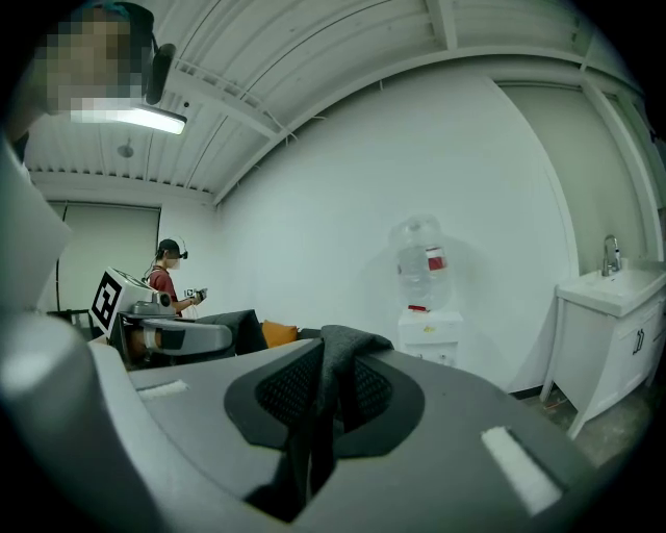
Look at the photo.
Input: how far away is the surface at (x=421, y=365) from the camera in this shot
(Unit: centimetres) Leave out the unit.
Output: 6
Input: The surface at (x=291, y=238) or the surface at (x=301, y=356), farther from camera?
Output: surface at (x=291, y=238)
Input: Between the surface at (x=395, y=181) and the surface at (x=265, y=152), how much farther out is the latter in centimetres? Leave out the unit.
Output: 64
